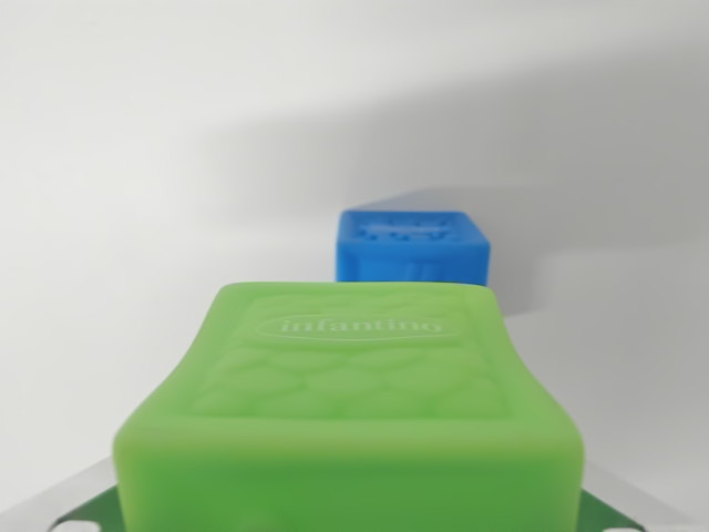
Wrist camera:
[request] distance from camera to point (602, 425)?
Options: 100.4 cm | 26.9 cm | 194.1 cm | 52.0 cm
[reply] 26.9 cm
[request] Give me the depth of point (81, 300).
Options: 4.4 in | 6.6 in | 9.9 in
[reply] 9.9 in
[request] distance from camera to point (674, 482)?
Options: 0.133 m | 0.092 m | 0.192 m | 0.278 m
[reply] 0.278 m
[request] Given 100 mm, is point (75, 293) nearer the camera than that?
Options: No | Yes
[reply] No
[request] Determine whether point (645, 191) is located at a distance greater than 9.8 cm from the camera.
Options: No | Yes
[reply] Yes
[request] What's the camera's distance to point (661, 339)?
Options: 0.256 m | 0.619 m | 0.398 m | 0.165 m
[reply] 0.256 m
